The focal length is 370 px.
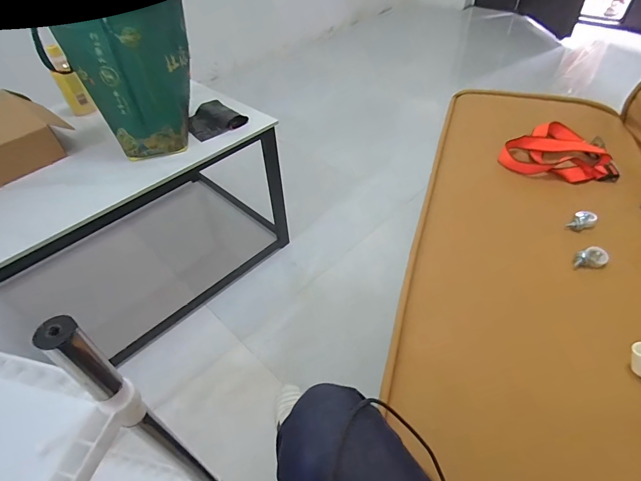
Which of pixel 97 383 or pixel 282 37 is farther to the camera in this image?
pixel 282 37

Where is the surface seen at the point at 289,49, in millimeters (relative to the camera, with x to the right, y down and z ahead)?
(-217, -1321, 2550)

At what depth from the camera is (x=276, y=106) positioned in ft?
8.341

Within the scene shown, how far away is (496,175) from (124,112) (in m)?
0.860

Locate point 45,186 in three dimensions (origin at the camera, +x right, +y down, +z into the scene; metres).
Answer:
(-0.624, -0.123, 0.822)

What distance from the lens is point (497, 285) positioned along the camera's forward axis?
0.736 m

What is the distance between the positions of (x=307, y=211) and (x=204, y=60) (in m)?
1.469

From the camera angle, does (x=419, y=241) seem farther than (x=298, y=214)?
No

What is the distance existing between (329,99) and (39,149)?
212.7cm

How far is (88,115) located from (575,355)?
4.141ft

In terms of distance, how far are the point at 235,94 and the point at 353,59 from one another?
90.8 cm

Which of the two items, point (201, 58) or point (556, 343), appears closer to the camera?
point (556, 343)

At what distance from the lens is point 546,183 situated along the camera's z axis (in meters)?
0.886

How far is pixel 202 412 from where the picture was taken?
2.934 feet

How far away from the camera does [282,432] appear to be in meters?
0.417

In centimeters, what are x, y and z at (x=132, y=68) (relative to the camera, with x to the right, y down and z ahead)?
(-37.7, -34.5, 73.2)

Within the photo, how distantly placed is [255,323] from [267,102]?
1866 mm

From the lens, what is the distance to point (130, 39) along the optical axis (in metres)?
0.704

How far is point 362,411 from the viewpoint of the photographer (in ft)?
1.292

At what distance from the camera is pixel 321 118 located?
2596mm

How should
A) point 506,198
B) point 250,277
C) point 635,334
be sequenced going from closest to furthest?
point 635,334 < point 506,198 < point 250,277

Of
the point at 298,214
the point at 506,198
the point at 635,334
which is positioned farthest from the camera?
the point at 298,214

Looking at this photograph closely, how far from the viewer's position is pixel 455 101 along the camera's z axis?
1.125 meters
